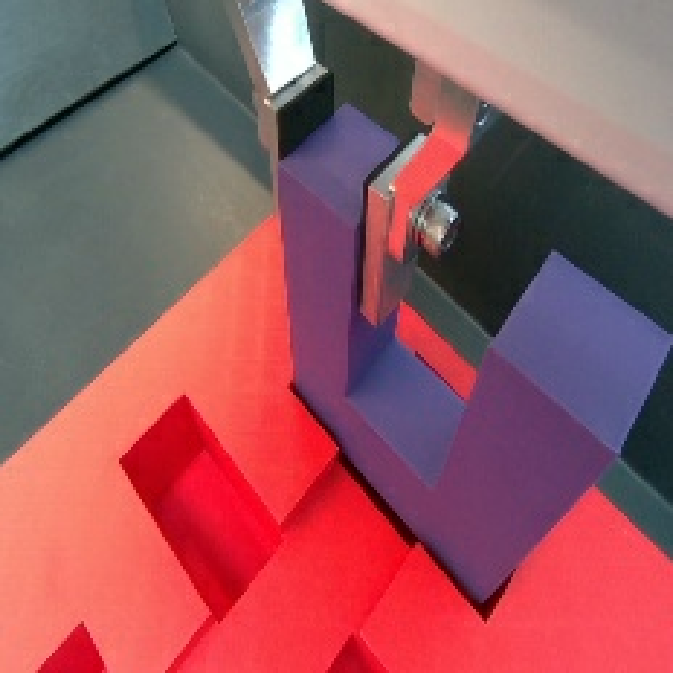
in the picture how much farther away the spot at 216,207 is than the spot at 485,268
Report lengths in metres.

By about 0.05 metres.

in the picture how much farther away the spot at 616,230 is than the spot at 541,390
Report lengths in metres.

By about 0.12 metres.

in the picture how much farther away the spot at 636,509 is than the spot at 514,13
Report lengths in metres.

By about 0.17 metres.

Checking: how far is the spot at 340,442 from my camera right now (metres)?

Its depth is about 0.20 metres.

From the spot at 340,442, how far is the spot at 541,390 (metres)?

That's roughly 0.11 metres.

